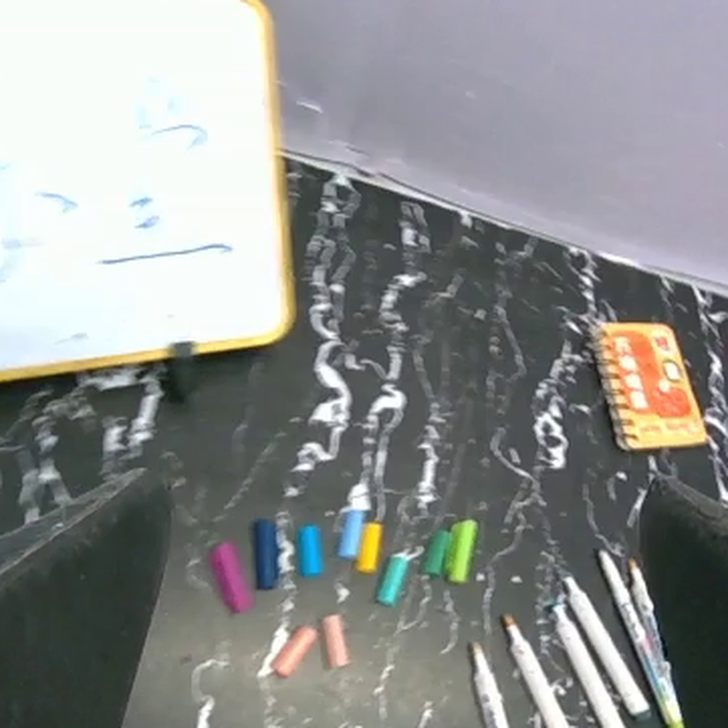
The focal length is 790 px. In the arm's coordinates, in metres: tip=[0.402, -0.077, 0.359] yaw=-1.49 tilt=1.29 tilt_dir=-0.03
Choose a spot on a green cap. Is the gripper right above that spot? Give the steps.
Green cap: at (462, 533)
Where the gripper would land: (185, 645)
Offset right in the image: about 0.170 m
Offset up in the image: about 0.079 m
Image right, in the arm's axes = (cos(yaw), sin(yaw)) = (cos(-1.49), sin(-1.49)) = (0.081, -0.997)
Image up, in the arm's axes = (-sin(yaw), cos(yaw)) = (0.997, 0.081)
Move = offset right * image right + offset up * image up = 0.170 * (0.081, -0.997) + 0.079 * (0.997, 0.081) = (0.093, -0.163) m
Target = tip + move = (0.402, -0.077) + (0.093, -0.163) = (0.495, -0.240) m
Distance to move = sqrt(0.093^2 + (-0.163)^2) = 0.188 m
Lined up (within 0.02 m)? 0.188 >= 0.02, so no
